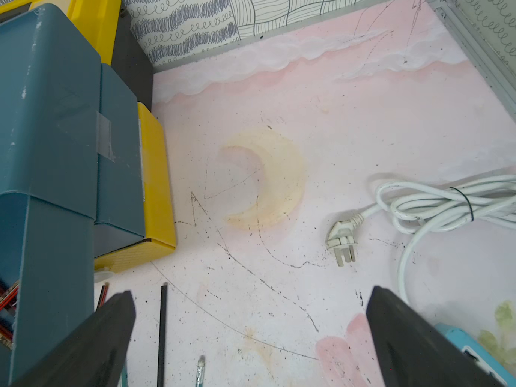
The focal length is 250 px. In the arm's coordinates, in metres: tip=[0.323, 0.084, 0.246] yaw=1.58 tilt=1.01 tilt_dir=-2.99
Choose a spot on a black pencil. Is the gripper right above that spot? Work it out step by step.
Black pencil: pixel (162, 311)
Spot straight below the gripper: (293, 314)
Gap right in the picture ≈ -0.165 m
Gap up in the picture ≈ 0.003 m
Picture right, in the arm's axes = (cos(yaw), sin(yaw)) = (cos(1.58), sin(1.58)) = (-0.009, 1.000)
Picture up, in the arm's axes = (-sin(yaw), cos(yaw)) = (-1.000, -0.009)
Move = gap right · picture right + gap up · picture up = -0.165 · (-0.009, 1.000) + 0.003 · (-1.000, -0.009) = (-0.002, -0.165) m
Goal = tip + move = (0.323, 0.084) + (-0.002, -0.165) = (0.321, -0.081) m
Distance to move = √((-0.002)² + (-0.165)²) = 0.165 m
Lined up (within 0.02 m)? 0.165 ≥ 0.02, so no
